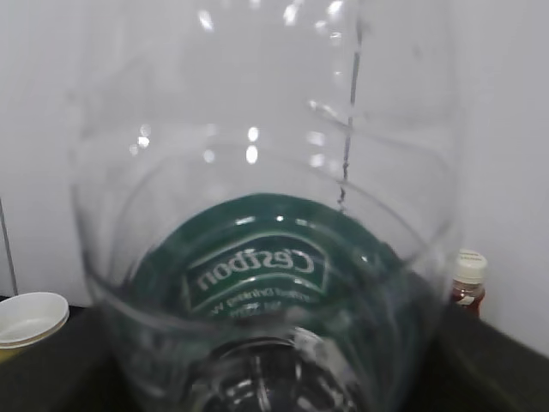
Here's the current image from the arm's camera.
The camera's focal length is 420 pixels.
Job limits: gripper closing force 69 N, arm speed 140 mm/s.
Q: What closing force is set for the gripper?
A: 69 N
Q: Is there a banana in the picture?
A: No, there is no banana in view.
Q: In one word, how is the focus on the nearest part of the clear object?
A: Blurry
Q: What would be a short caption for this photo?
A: Clear plastic and a green Cestbon label up close
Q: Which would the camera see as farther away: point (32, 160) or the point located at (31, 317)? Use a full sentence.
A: Ranking point (32, 160) and the point located at (31, 317) by depth, the farther comes out as point (32, 160).
